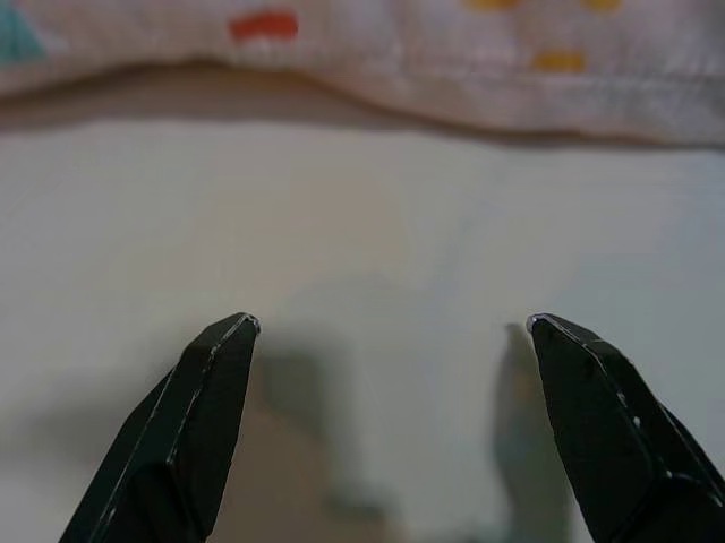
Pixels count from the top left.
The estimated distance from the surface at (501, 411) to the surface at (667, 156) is 0.109 metres.
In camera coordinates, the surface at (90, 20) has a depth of 0.137 metres.
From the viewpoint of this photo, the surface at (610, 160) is 0.156 metres away.
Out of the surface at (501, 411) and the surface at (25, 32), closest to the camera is the surface at (501, 411).
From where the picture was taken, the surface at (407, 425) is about 0.115 metres away.
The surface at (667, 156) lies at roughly 0.157 metres from the camera.
